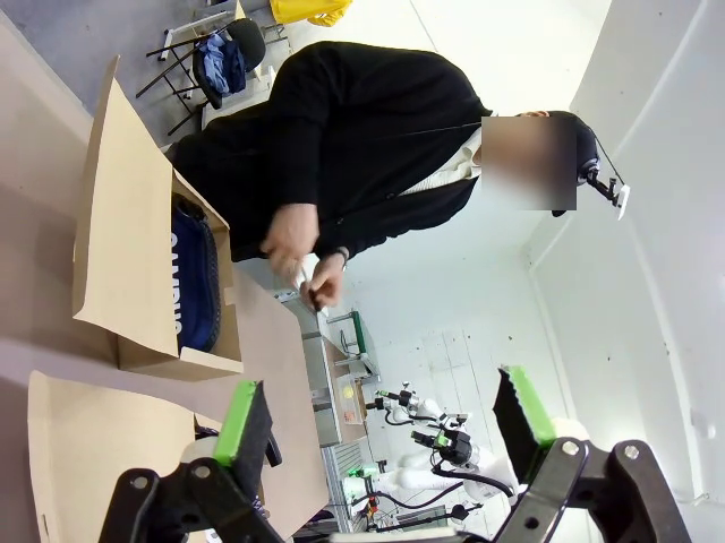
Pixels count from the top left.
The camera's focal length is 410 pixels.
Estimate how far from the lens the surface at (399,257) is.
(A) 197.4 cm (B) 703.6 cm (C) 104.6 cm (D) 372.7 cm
(D)
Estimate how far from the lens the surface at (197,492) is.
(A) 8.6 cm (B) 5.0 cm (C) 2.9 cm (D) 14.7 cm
(A)
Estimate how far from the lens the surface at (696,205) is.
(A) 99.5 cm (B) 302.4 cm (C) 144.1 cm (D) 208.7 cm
(C)
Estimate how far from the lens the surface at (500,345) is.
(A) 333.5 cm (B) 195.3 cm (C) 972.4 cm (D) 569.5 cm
(A)
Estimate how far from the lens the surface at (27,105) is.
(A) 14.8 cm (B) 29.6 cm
(B)
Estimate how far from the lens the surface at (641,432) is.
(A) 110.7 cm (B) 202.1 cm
(B)
